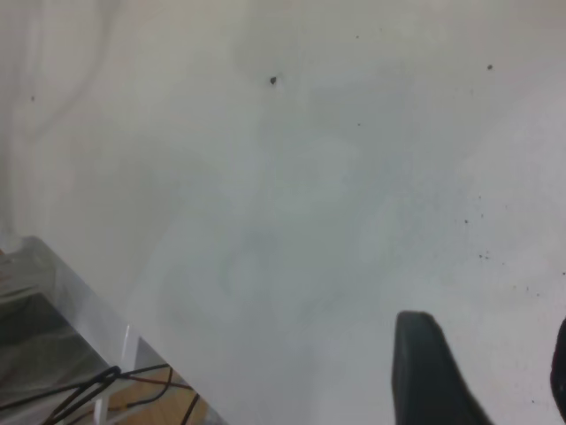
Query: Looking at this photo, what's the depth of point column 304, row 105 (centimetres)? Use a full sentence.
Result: Point column 304, row 105 is at a depth of 28.6 centimetres.
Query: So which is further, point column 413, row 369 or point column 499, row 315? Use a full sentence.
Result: Ranking point column 413, row 369 and point column 499, row 315 by depth, the farther comes out as point column 499, row 315.
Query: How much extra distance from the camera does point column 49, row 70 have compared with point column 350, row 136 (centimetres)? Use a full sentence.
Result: The depth of point column 49, row 70 exceeds that of point column 350, row 136 by 18.5 centimetres.
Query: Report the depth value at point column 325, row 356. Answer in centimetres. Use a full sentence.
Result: The camera depth at point column 325, row 356 is 30.8 centimetres.
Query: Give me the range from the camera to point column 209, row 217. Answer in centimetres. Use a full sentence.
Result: Point column 209, row 217 lies at roughly 35.5 centimetres from the camera.
